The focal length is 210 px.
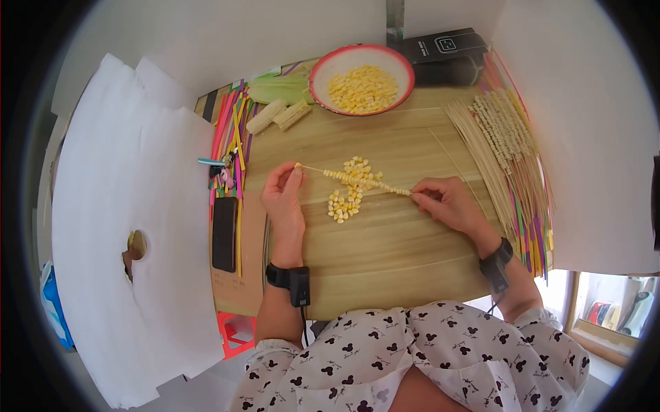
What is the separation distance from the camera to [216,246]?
39.5 cm

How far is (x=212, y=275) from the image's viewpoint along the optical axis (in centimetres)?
39.4

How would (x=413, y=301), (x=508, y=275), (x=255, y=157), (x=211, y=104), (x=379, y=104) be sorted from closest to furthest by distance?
(x=508, y=275)
(x=413, y=301)
(x=379, y=104)
(x=255, y=157)
(x=211, y=104)

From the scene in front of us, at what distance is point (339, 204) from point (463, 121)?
311 millimetres

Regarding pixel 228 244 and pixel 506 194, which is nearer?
pixel 506 194

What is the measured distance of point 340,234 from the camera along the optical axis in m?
0.376

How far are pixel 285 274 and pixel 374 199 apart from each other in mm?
202

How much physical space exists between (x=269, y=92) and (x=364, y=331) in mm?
514

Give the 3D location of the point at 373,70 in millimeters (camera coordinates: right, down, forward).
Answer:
(61, -305, 407)

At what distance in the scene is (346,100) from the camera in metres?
0.400

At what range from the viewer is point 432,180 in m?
0.320

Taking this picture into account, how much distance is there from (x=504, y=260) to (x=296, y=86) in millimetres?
548

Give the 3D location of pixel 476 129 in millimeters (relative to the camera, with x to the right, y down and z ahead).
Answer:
(271, -156, 362)

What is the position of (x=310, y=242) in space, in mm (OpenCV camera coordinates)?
(-68, 72, 384)

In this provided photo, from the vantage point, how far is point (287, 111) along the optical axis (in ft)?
1.313

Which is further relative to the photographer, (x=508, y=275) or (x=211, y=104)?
(x=211, y=104)

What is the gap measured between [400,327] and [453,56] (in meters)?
0.506

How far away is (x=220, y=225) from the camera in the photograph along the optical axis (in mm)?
399

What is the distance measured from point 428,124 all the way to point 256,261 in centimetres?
44.0

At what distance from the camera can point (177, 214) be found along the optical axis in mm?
324

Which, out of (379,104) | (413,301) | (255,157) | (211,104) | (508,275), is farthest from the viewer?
(211,104)

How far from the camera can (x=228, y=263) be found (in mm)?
384
